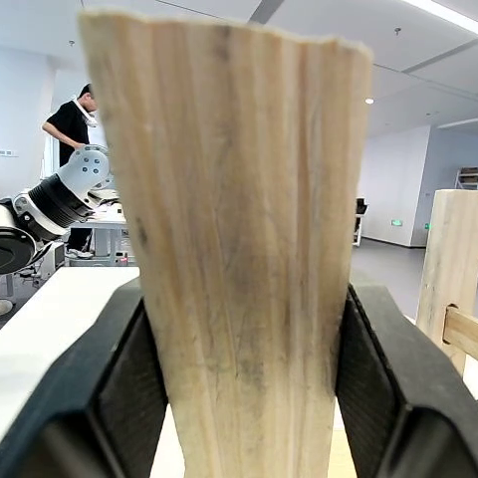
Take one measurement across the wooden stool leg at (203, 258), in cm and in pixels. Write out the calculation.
Physical span ≈ 10.1 cm
Endpoints: (183, 457), (227, 22)
Span in the image = √((227 - 183)² + (457 - 22)²) = 437 px
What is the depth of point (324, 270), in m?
0.064
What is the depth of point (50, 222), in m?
0.363
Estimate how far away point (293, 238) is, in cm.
6.1
